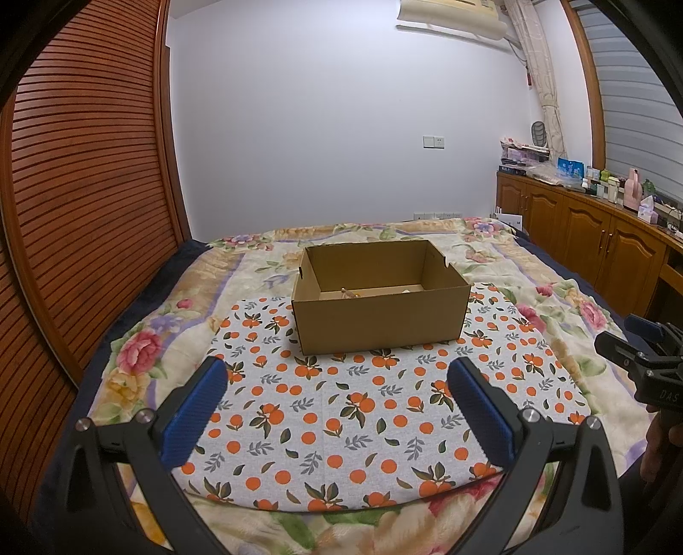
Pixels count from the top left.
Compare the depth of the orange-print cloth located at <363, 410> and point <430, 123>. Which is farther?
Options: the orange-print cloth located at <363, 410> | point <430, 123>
point <430, 123>

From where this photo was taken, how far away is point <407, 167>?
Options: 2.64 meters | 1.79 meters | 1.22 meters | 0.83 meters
1.79 meters

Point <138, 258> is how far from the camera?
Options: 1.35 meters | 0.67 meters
0.67 meters

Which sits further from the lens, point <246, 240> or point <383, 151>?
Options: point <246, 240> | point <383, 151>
point <383, 151>

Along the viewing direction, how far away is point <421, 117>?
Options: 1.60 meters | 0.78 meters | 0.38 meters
1.60 meters

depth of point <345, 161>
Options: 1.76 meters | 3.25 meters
1.76 meters

